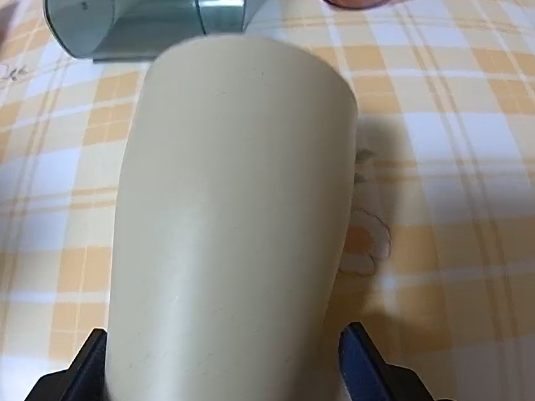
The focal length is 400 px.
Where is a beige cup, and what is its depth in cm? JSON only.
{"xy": [239, 155], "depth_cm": 8.7}
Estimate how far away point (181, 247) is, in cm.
8.8
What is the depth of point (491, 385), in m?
0.109
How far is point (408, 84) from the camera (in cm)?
16.4
